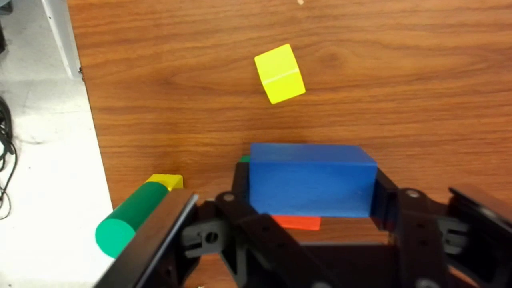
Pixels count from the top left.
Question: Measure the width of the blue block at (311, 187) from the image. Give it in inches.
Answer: about 1.5 inches

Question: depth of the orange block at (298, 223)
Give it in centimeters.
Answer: about 22.4 centimeters

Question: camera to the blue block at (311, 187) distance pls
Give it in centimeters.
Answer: about 14.4 centimeters

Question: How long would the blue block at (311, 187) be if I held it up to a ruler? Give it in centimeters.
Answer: about 6.2 centimeters

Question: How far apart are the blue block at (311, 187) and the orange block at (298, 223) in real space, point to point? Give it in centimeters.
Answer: about 8.8 centimeters

